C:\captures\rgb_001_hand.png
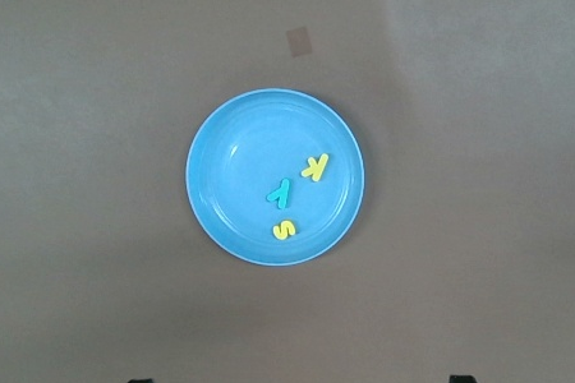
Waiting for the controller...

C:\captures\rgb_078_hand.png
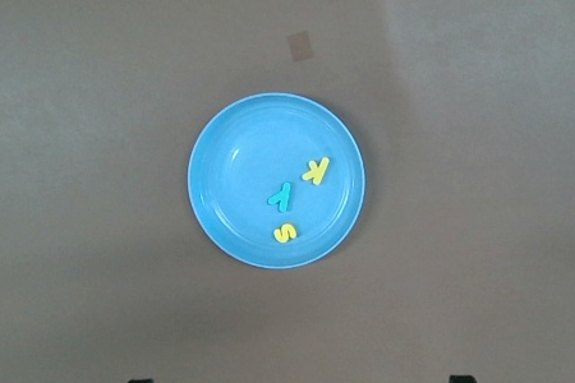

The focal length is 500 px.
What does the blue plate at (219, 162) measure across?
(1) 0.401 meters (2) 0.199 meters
(2)
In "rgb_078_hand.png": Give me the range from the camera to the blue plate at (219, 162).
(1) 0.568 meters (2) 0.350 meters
(1)
